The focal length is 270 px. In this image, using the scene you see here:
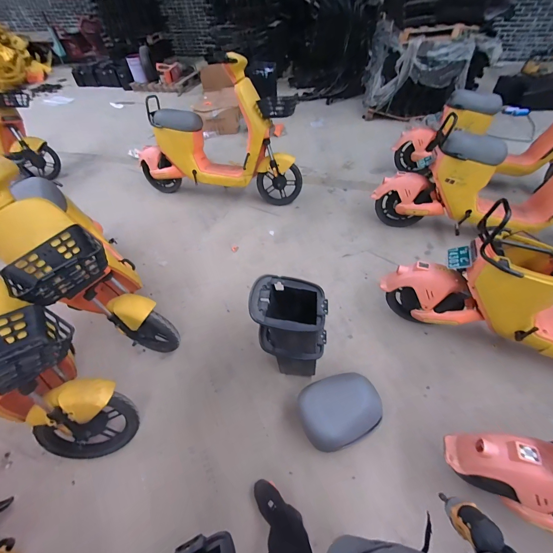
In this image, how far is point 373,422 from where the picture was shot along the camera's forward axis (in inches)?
48.76

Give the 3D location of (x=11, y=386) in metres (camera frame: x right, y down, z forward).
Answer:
(-0.788, 0.328, 0.814)

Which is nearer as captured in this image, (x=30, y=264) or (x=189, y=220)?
(x=30, y=264)

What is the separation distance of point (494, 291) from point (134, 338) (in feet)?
5.72

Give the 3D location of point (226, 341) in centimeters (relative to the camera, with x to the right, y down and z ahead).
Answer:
(-29.7, 38.6, 163.7)

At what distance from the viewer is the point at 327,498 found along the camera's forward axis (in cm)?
115.2

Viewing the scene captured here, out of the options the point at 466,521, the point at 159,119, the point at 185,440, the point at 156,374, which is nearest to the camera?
the point at 466,521

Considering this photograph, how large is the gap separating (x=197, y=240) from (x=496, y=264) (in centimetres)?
195.2

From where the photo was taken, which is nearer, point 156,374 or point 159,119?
point 156,374

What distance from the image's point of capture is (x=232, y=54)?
74.92 inches

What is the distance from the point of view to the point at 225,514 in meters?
1.14

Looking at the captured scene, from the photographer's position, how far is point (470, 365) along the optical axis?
56.33 inches

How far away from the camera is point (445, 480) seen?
106.6 centimetres

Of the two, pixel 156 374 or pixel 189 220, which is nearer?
pixel 156 374

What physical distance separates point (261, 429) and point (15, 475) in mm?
1169

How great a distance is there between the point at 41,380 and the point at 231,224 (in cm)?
158.1

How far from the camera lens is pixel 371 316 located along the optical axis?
5.557 ft

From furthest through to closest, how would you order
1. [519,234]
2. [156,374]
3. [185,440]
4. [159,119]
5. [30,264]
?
1. [159,119]
2. [156,374]
3. [185,440]
4. [519,234]
5. [30,264]

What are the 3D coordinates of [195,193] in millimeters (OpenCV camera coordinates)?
(-786, -803, 2654)

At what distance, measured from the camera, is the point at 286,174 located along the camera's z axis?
245.2cm

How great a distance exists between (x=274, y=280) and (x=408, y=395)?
2.943 feet

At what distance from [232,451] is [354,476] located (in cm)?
56.2

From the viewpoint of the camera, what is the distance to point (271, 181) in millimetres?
2507
